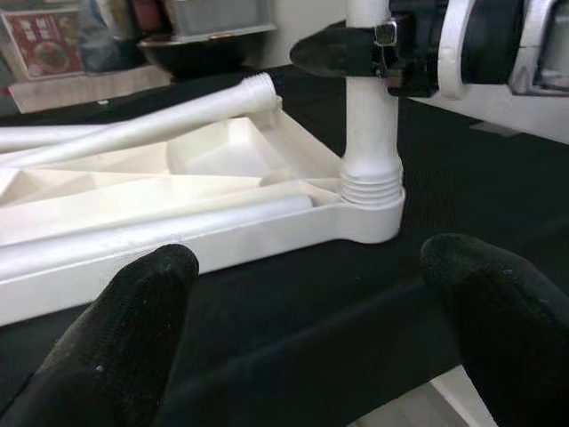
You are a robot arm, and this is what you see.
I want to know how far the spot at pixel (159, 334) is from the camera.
It's 7.1 cm away.
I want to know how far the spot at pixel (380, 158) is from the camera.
It's 27.3 cm away.
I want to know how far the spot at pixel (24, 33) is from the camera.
It's 102.2 cm away.
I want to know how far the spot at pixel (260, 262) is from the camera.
It's 28.1 cm away.
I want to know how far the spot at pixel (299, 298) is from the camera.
It's 25.2 cm away.
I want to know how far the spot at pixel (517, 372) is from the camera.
It's 6.4 cm away.
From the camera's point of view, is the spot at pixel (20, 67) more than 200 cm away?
no
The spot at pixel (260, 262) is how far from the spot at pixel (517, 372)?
Roughly 22.6 cm.
